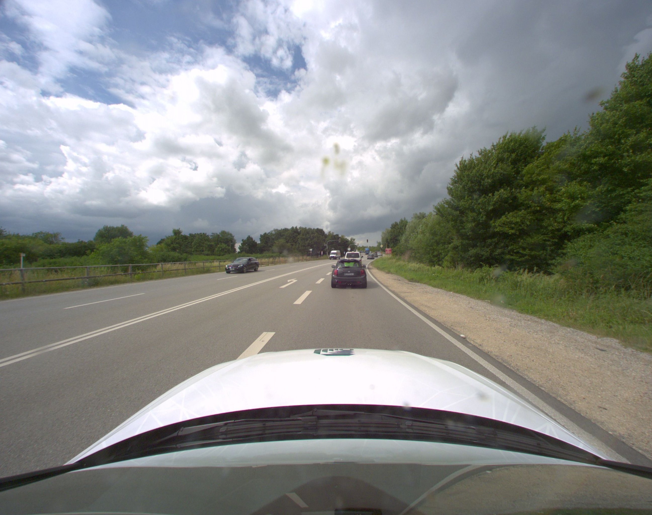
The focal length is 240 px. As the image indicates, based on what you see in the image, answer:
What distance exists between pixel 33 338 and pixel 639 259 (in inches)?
585

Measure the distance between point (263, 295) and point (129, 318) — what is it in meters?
4.24

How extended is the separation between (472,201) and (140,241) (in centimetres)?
2713

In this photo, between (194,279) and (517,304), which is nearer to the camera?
(517,304)

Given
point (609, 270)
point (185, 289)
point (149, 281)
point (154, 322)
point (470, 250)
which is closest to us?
point (154, 322)

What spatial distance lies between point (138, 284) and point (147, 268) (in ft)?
26.6

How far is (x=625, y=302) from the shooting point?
594 cm

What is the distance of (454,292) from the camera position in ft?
37.6

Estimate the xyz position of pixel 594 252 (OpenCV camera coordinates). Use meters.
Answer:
(10.17, -0.13, 9.39)

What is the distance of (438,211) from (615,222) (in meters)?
8.66

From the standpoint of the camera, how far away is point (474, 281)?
12666mm

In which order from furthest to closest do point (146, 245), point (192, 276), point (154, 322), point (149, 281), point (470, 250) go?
point (146, 245) → point (192, 276) → point (470, 250) → point (149, 281) → point (154, 322)

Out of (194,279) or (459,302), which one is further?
(194,279)

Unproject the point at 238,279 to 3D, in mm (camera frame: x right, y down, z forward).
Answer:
(-6390, 1576, 16895)

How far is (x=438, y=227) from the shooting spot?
25.9 meters

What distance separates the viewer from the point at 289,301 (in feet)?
27.6

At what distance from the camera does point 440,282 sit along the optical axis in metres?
13.7

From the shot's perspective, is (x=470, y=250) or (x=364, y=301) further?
(x=470, y=250)

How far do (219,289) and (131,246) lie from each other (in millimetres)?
15944

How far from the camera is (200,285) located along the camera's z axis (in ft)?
44.2

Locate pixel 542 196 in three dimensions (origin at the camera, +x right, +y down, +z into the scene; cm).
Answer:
(1165, -323, 1340)

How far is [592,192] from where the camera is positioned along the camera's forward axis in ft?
38.5

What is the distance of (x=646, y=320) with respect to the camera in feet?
17.7
